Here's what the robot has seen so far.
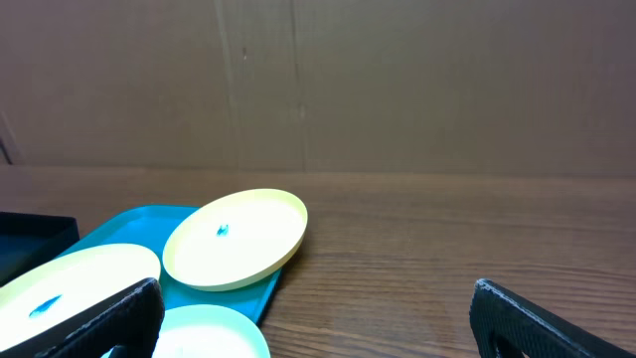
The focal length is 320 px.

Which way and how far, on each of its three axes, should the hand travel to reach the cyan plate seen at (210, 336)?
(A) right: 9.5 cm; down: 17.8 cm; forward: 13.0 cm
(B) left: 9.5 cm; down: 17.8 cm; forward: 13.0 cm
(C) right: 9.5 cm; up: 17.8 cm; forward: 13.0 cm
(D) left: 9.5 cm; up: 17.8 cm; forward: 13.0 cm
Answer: (B) left: 9.5 cm; down: 17.8 cm; forward: 13.0 cm
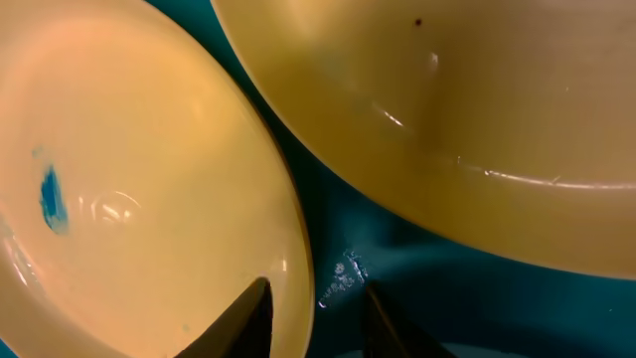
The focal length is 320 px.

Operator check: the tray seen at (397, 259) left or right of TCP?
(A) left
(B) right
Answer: (B) right
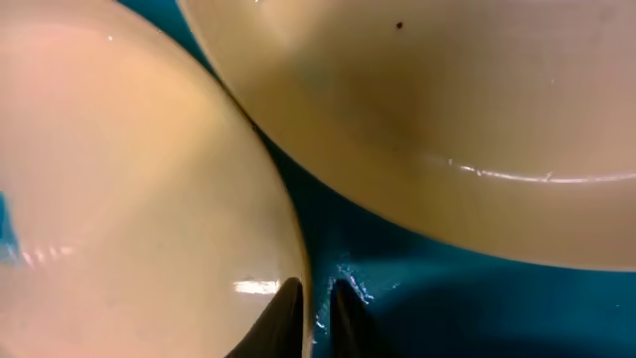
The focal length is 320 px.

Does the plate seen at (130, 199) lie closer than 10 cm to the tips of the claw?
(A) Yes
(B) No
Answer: (A) Yes
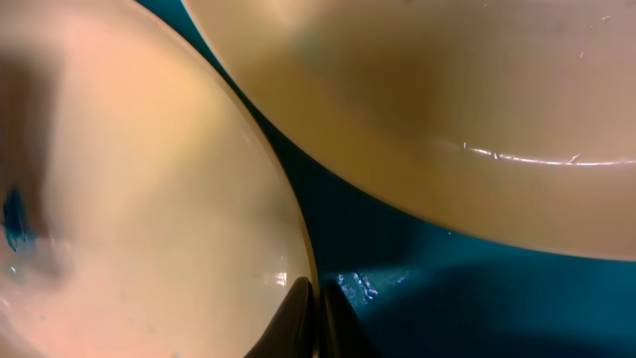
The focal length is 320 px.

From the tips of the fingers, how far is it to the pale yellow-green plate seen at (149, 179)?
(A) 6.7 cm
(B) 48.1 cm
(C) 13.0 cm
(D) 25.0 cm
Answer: (A) 6.7 cm
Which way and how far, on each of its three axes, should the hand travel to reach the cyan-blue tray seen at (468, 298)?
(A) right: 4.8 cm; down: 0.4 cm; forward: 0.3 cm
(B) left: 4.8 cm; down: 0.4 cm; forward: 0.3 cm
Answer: (A) right: 4.8 cm; down: 0.4 cm; forward: 0.3 cm
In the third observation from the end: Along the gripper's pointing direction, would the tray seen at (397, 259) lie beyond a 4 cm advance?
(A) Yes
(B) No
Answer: (B) No
